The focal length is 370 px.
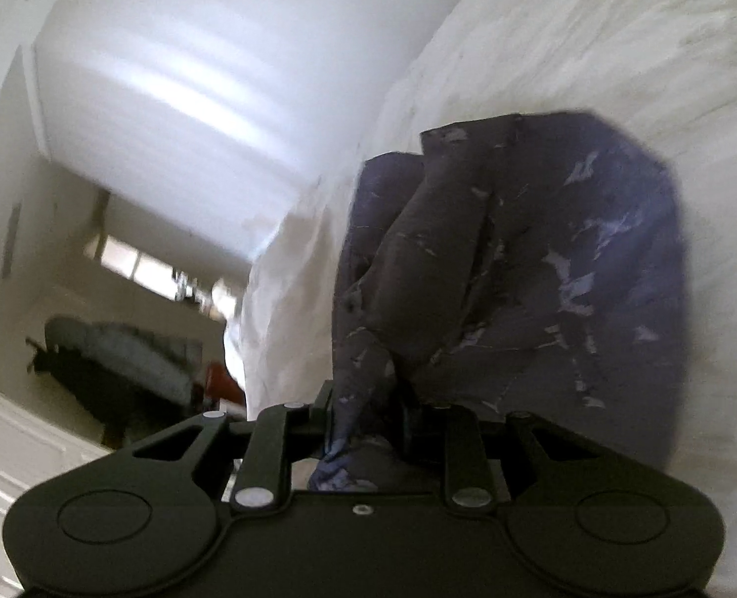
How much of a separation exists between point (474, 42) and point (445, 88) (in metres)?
0.126

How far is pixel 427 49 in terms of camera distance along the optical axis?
706 millimetres

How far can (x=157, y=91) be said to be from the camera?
3.802 feet

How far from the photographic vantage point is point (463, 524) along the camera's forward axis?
0.052m

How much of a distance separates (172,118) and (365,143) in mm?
1115

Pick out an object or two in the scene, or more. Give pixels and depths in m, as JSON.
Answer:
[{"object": "white bedding", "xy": [534, 55], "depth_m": 0.390}]

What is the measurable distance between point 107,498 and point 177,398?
191.5 cm

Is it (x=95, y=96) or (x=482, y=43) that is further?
(x=95, y=96)

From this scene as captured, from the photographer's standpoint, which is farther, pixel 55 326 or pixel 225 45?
pixel 55 326

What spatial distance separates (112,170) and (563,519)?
220.0cm

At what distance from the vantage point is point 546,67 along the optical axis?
363 millimetres

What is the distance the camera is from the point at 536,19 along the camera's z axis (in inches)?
16.09

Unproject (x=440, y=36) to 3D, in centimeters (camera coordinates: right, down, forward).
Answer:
(16.7, -60.9, 68.3)

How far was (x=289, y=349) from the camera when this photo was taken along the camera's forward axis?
480 mm

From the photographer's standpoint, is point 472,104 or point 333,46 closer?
point 472,104

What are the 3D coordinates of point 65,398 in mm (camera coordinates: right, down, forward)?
(-1611, 516, 1409)

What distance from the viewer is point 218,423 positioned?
8.3 cm

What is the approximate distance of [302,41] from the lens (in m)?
1.160
